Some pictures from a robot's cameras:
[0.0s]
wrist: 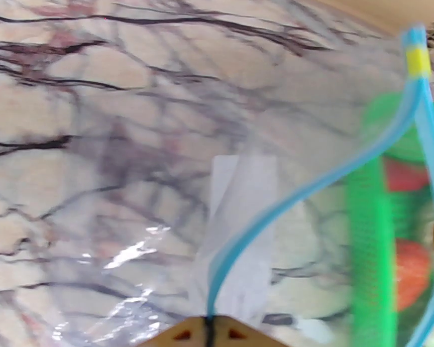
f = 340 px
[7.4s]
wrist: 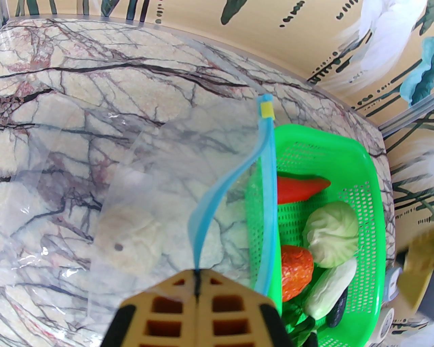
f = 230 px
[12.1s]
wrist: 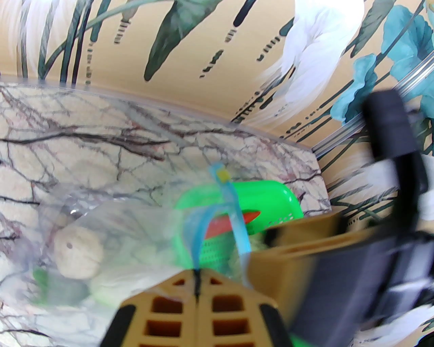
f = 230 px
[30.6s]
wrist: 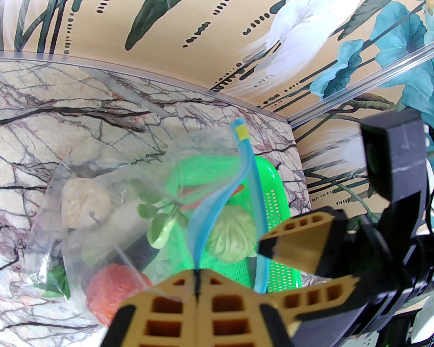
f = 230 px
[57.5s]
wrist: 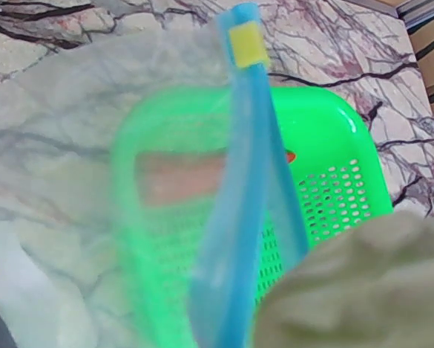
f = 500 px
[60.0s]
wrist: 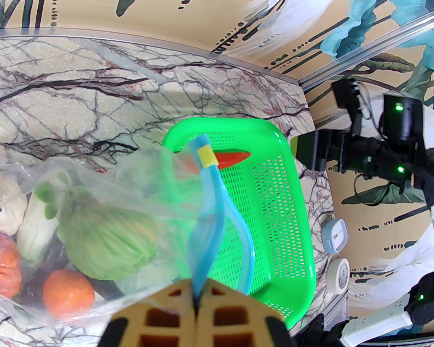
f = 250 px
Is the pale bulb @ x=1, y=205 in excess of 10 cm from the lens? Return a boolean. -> True
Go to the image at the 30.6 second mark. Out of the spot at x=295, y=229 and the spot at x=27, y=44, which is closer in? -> spot at x=295, y=229
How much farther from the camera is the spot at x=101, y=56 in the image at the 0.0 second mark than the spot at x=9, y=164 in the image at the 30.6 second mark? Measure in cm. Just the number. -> 10.4
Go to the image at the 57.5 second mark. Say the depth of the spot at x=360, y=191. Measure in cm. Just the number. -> 45.3
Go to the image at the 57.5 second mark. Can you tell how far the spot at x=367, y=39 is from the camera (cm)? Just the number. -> 68.5
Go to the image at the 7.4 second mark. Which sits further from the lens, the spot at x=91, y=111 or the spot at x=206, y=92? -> spot at x=206, y=92
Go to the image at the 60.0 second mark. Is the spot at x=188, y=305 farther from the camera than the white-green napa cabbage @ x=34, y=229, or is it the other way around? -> white-green napa cabbage @ x=34, y=229
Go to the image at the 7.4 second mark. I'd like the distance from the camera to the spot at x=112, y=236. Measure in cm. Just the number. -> 23.4
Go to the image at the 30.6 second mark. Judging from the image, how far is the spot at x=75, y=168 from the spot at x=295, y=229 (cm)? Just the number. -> 29.6
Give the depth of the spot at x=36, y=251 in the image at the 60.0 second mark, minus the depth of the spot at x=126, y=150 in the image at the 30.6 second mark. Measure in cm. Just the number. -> -15.8
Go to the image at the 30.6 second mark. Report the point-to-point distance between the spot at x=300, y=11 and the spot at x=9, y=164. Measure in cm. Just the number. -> 57.1
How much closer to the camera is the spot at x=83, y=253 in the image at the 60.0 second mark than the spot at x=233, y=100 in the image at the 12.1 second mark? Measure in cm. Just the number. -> 32.3
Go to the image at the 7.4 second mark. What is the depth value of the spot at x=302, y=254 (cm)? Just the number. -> 22.8
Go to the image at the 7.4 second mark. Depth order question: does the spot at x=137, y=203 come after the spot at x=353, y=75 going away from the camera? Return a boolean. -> False
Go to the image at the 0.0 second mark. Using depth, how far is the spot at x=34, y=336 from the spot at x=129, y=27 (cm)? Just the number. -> 34.4
